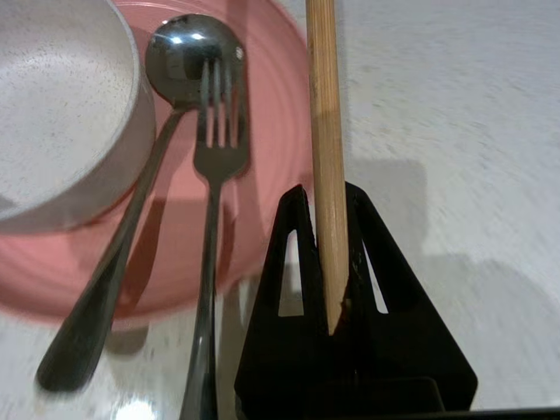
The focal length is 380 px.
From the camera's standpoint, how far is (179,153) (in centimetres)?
22.9

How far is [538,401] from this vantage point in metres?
0.201

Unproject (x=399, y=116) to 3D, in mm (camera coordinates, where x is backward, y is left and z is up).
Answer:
(-250, -79, 62)

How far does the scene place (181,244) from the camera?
212 millimetres

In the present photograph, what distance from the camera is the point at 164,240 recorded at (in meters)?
0.212

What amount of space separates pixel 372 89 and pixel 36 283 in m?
0.229

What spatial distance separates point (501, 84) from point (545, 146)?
2.12 inches

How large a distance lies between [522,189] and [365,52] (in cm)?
14.1

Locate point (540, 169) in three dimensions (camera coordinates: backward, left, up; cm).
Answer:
(-24.5, -17.4, 2.7)

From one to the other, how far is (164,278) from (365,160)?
0.455 feet

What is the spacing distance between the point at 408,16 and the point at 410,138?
0.102m

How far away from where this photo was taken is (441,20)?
278 mm

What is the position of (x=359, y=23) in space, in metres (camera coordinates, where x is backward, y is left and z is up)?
(-0.271, -0.057, 0.135)

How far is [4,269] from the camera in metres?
0.196

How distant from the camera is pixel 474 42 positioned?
27.4 centimetres

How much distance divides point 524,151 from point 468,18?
113mm

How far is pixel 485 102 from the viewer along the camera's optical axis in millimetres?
258

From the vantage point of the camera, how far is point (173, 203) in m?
0.219
